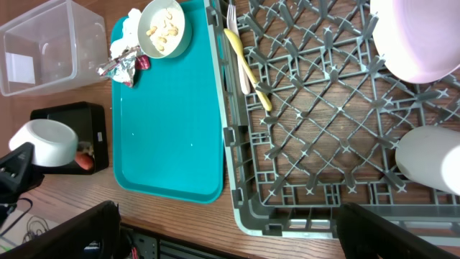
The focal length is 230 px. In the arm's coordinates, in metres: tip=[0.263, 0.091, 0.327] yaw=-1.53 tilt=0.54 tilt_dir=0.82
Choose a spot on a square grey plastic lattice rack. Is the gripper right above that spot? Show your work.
Square grey plastic lattice rack: at (310, 150)
Where the gripper would land: (304, 139)
Gap right in the picture ≈ 0.010 m
Gap up in the picture ≈ -0.017 m
Picture right, in the arm's axes = (cos(yaw), sin(yaw)) = (cos(-1.53), sin(-1.53)) = (0.041, -0.999)
Picture up, in the arm's axes = (-sin(yaw), cos(yaw)) = (0.999, 0.041)
Move = gap right * picture right + gap up * picture up = 0.010 * (0.041, -0.999) + (-0.017) * (0.999, 0.041) = (-0.017, -0.011) m
Target = tip + move = (0.263, 0.091) + (-0.017, -0.011) = (0.246, 0.080) m
Length of the move = sqrt((-0.017)^2 + (-0.011)^2) = 0.02025 m
Lined up (within 0.02 m)? 0.02025 >= 0.02, so no
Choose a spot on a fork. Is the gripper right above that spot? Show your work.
Fork: at (232, 26)
Where the gripper would land: (304, 139)
Gap right in the picture ≈ -0.122 m
Gap up in the picture ≈ 0.196 m
Picture right, in the arm's axes = (cos(yaw), sin(yaw)) = (cos(-1.53), sin(-1.53)) = (0.041, -0.999)
Picture up, in the arm's axes = (-sin(yaw), cos(yaw)) = (0.999, 0.041)
Move = gap right * picture right + gap up * picture up = -0.122 * (0.041, -0.999) + 0.196 * (0.999, 0.041) = (0.191, 0.130) m
Target = tip + move = (0.263, 0.091) + (0.191, 0.130) = (0.454, 0.221) m
Length of the move = sqrt(0.191^2 + 0.130^2) = 0.231 m
Lined up (within 0.02 m)? 0.231 >= 0.02, so no
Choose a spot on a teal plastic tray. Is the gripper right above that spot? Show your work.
Teal plastic tray: at (168, 141)
Where the gripper would land: (304, 139)
Gap right in the picture ≈ -0.291 m
Gap up in the picture ≈ -0.018 m
Picture right, in the arm's axes = (cos(yaw), sin(yaw)) = (cos(-1.53), sin(-1.53)) = (0.041, -0.999)
Picture up, in the arm's axes = (-sin(yaw), cos(yaw)) = (0.999, 0.041)
Move = gap right * picture right + gap up * picture up = -0.291 * (0.041, -0.999) + (-0.018) * (0.999, 0.041) = (-0.030, 0.290) m
Target = tip + move = (0.263, 0.091) + (-0.030, 0.290) = (0.233, 0.381) m
Length of the move = sqrt((-0.030)^2 + 0.290^2) = 0.292 m
Lined up (within 0.02 m)? 0.292 >= 0.02, so no
